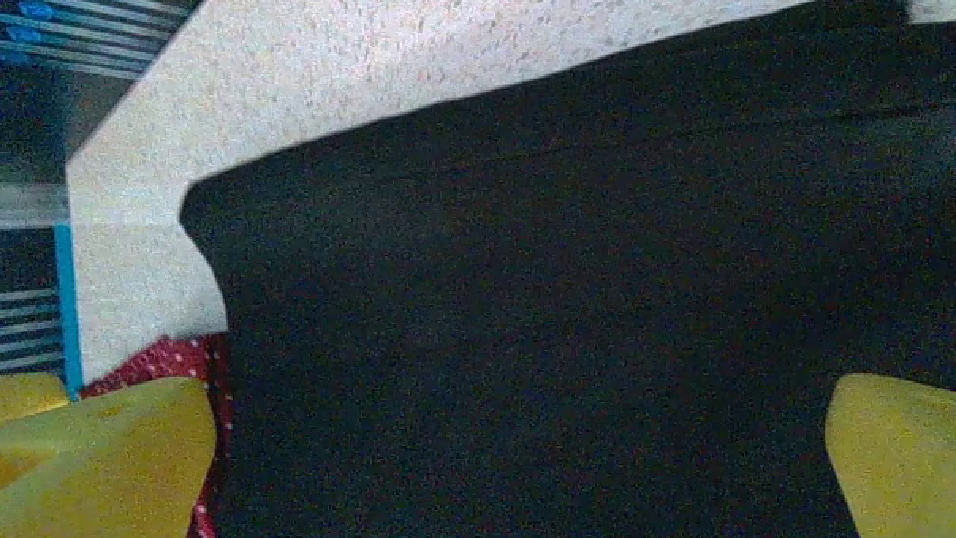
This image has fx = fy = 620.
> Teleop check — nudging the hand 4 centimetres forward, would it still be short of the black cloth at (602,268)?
Yes
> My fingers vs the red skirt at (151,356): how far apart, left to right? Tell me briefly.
Close to 25.5 centimetres left.
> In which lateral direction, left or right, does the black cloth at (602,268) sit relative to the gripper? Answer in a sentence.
I'm going with right.
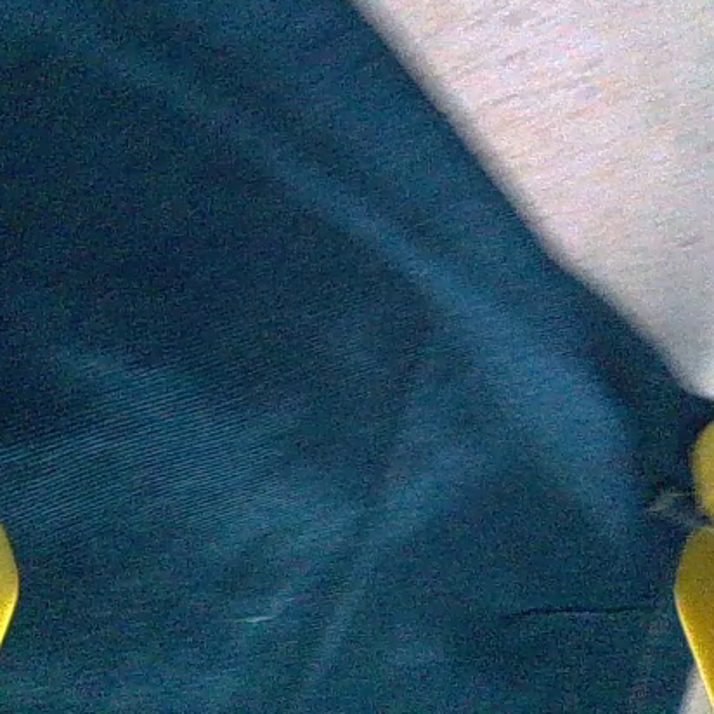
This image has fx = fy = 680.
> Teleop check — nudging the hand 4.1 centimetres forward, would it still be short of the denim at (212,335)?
Yes
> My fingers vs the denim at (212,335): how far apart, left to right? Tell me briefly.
Close to 2.9 centimetres left.
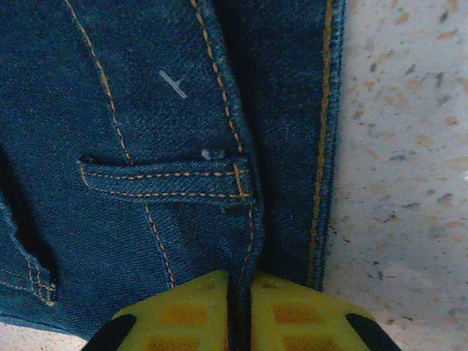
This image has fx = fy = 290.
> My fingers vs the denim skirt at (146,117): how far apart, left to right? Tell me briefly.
Close to 2.7 centimetres left.
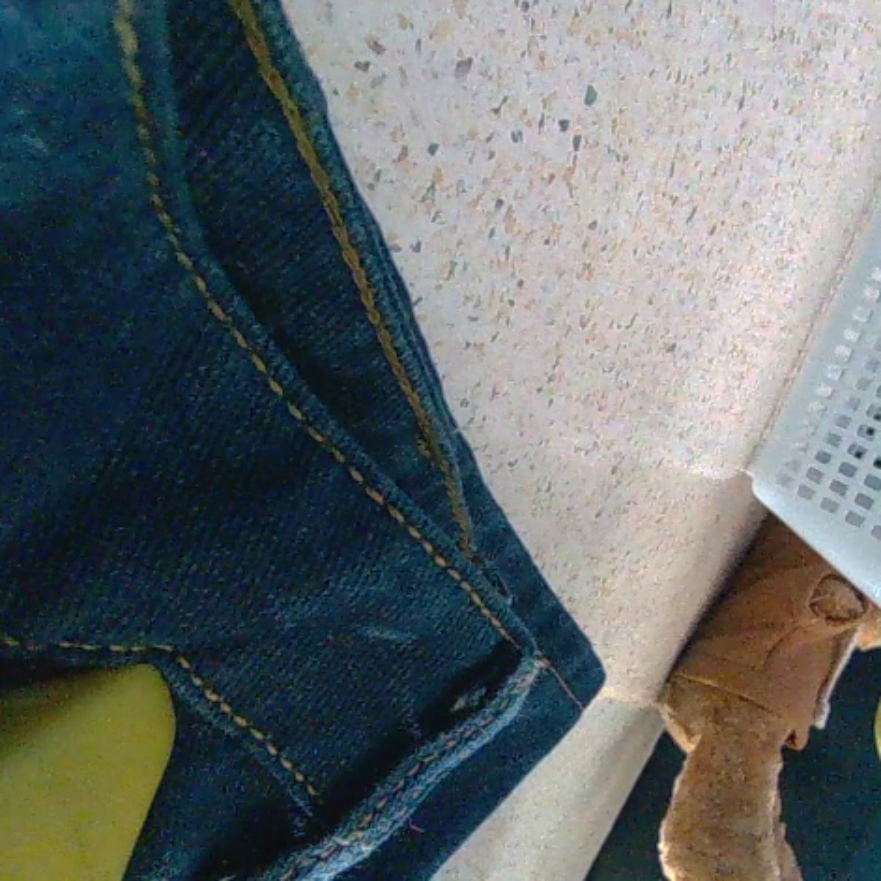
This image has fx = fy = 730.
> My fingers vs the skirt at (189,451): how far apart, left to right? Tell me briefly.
Close to 3.9 centimetres left.
